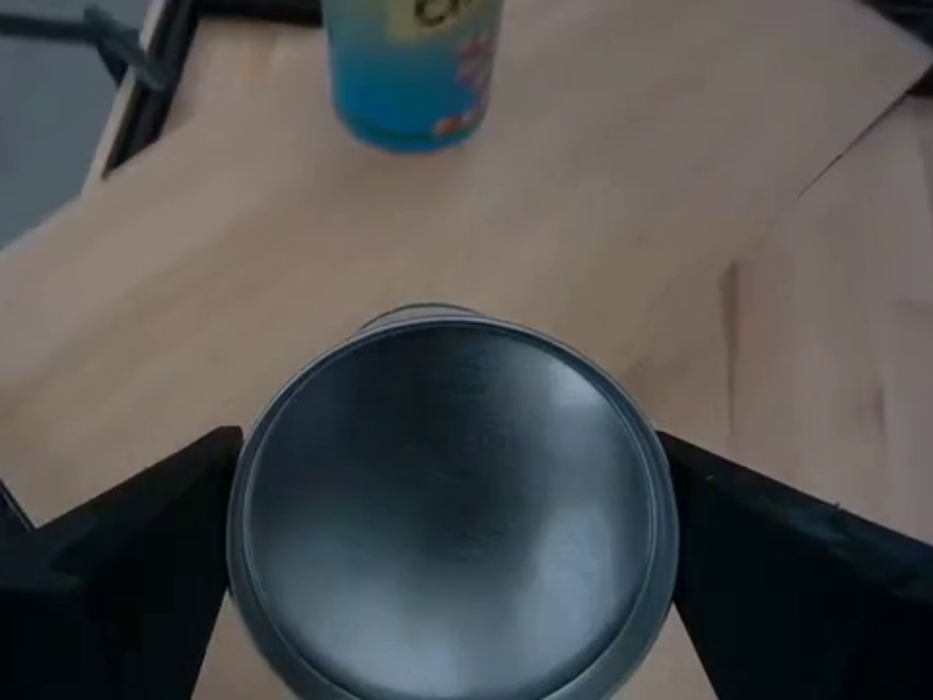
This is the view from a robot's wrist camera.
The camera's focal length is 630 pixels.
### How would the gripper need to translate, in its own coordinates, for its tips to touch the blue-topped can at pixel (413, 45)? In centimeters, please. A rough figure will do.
left 1, up 8, forward 13

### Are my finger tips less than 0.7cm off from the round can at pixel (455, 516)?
No

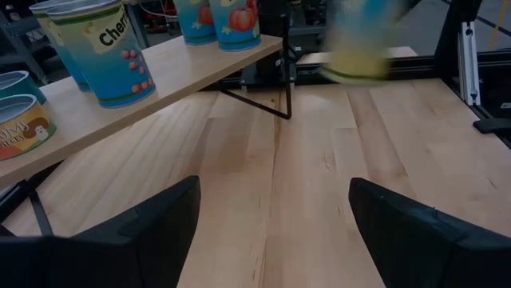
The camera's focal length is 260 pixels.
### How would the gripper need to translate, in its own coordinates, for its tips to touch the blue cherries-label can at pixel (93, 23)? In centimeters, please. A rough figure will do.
left 16, up 8, forward 17

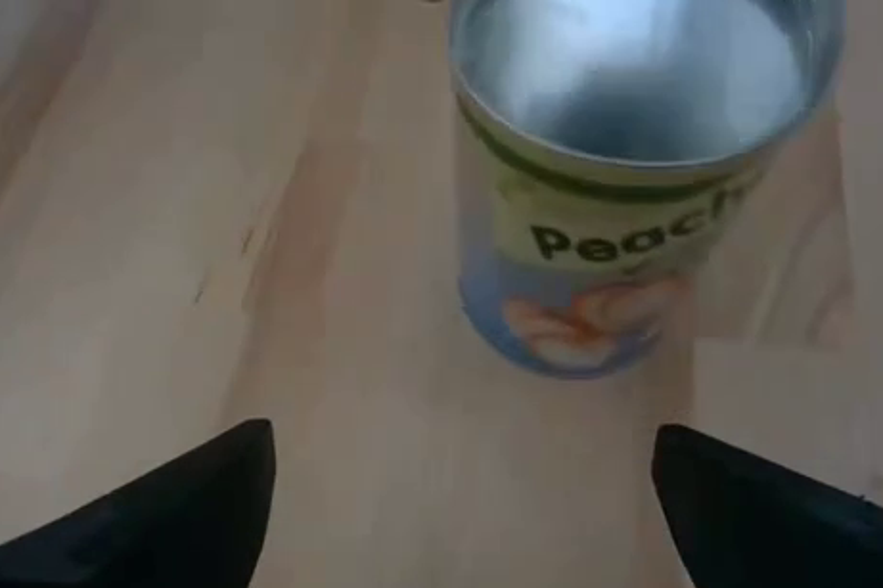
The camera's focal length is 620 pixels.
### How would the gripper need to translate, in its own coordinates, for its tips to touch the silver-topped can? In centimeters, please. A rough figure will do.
right 3, up 6, forward 2

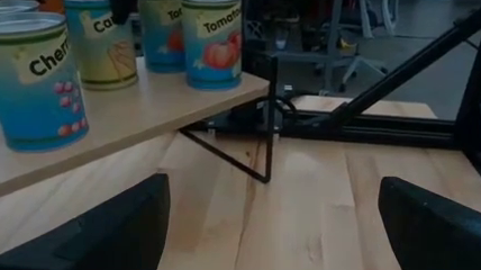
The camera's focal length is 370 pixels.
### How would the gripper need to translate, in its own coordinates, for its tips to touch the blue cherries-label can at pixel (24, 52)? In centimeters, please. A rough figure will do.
left 18, up 2, forward 17

